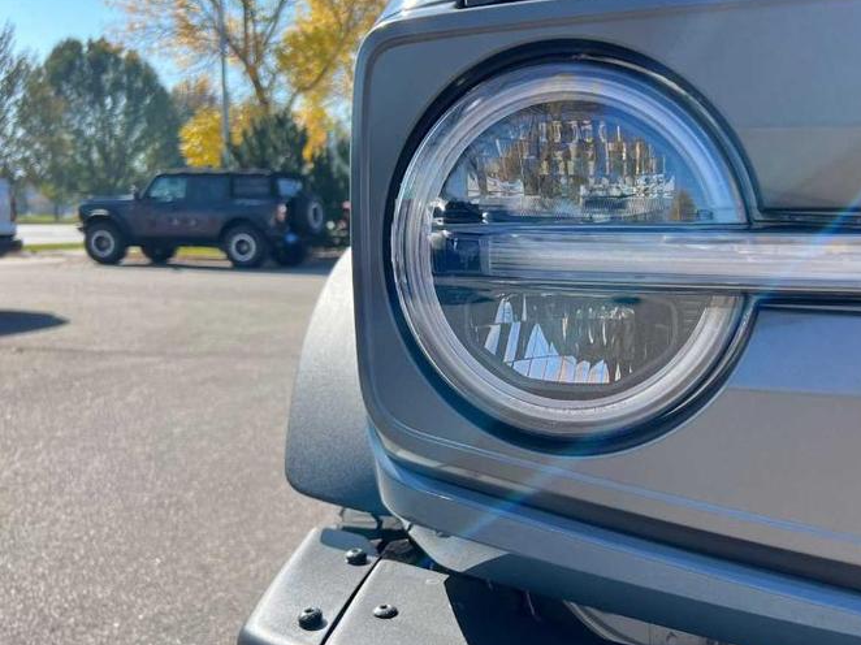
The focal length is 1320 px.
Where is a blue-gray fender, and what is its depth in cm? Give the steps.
Position in the image: (332, 407)
Edge pixels: (334, 503), (340, 259)
Apparent size = sqrt((340 - 334)^2 + (503 - 259)^2) = 244 px
Real size: about 20.4 cm
Depth = focal length * real size / apparent size = 1320 * 20.4 / 244 = 110.4 cm
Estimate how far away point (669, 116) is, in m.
0.817
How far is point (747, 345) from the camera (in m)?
0.808
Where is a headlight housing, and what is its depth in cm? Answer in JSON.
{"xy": [631, 249], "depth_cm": 82.4}
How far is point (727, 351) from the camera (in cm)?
81.3
